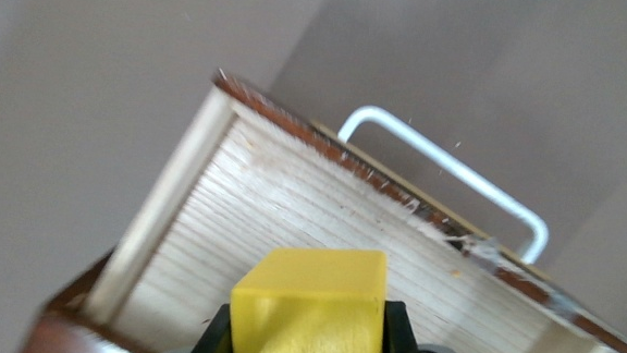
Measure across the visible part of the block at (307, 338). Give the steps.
Physical span ≈ 5.0 cm
Edges: (231, 338), (382, 338)
Span in pixels = 382 - 231 = 151 px
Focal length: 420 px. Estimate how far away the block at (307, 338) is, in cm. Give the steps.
Depth = focal length * physical span / span in pixels = 420 * 5.0 / 151 = 13.9 cm
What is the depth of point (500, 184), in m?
0.431
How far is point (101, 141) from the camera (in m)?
0.419
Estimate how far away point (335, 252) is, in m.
0.172
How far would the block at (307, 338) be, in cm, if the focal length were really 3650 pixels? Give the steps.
Depth = focal length * physical span / span in pixels = 3650 * 5.0 / 151 = 120.9 cm
